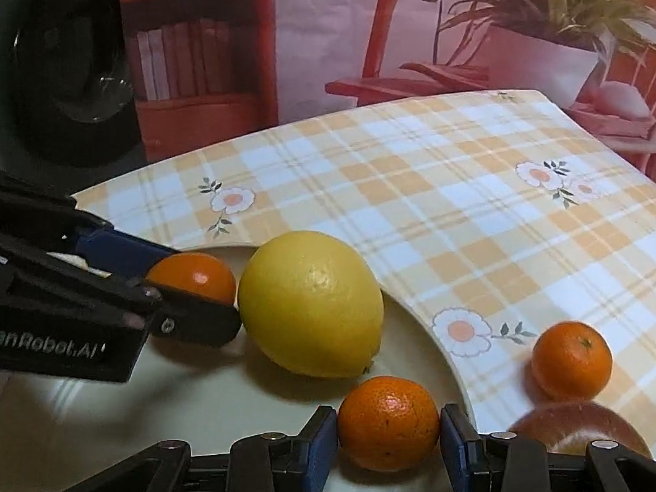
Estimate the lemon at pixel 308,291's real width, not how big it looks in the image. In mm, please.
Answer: That'd be about 57 mm.
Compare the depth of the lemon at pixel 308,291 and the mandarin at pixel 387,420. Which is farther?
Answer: the lemon
